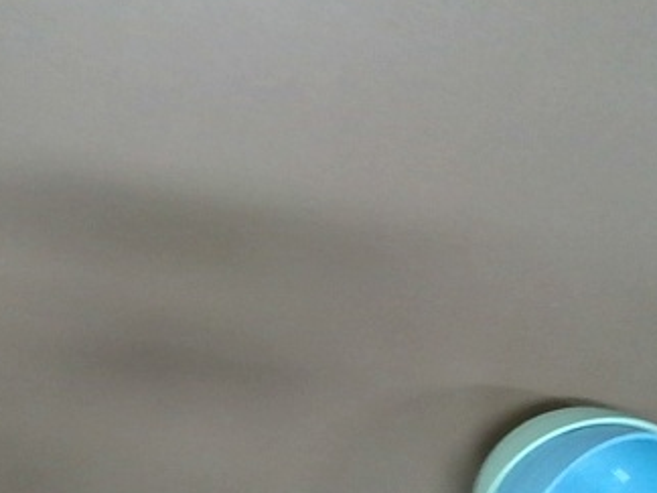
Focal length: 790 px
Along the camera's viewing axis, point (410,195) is 456mm out.
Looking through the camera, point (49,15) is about 396mm away.
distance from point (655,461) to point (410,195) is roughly 207mm
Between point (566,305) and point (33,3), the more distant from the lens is point (566,305).
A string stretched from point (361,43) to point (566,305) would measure 198mm.
